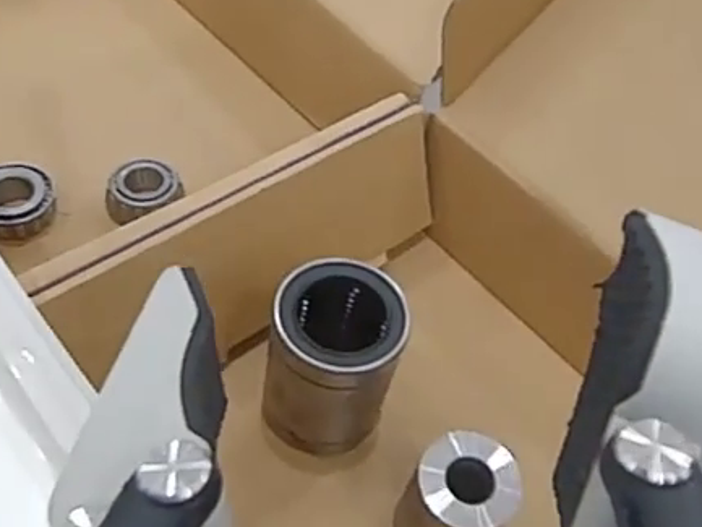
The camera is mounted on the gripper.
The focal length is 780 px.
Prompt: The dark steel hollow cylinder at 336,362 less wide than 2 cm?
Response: no

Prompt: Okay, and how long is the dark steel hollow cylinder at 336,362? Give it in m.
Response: I'd put the dark steel hollow cylinder at 336,362 at 0.081 m.

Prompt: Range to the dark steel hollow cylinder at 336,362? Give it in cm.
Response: 26.8 cm.

